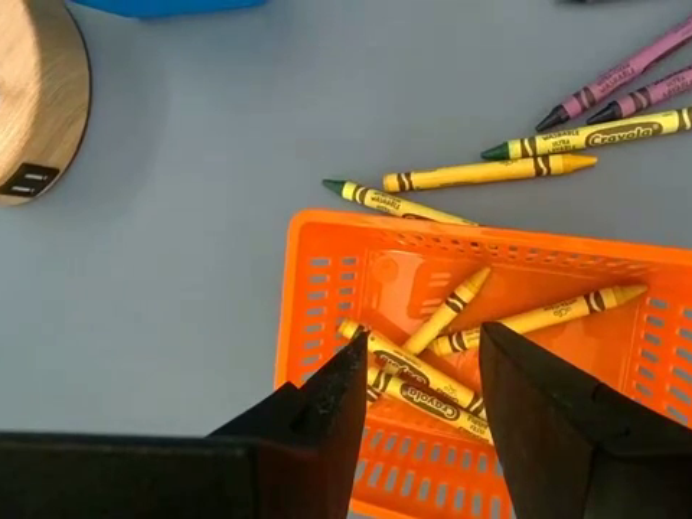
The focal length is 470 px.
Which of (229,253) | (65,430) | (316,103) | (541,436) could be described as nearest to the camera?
(541,436)

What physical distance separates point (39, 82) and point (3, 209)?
0.103 m

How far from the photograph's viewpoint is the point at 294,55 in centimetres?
24.0

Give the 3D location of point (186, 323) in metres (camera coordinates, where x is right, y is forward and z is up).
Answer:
(-0.090, 0.270, -0.037)

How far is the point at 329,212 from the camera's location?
178 millimetres

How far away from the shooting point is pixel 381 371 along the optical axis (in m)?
0.219

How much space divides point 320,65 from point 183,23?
0.087 meters

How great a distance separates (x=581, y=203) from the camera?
0.649ft

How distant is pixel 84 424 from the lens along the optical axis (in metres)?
0.300

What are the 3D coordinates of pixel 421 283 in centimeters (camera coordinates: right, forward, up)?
(3.6, 22.2, -1.1)

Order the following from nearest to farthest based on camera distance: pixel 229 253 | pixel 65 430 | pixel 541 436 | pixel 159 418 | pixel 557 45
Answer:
pixel 541 436 → pixel 557 45 → pixel 229 253 → pixel 159 418 → pixel 65 430

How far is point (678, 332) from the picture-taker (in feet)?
0.528

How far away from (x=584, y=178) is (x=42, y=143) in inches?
11.18

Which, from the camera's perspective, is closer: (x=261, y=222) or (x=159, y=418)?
(x=261, y=222)

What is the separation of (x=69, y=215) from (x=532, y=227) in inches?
10.60

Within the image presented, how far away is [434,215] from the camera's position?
0.212 metres

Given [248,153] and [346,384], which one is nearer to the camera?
[346,384]

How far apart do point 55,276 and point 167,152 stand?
0.113 meters

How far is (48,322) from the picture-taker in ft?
1.001

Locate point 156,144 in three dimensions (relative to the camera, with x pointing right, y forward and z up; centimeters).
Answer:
(-10.7, 27.1, 6.5)

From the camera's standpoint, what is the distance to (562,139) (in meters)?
0.193

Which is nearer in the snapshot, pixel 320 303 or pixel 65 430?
pixel 320 303

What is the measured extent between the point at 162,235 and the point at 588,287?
0.225m
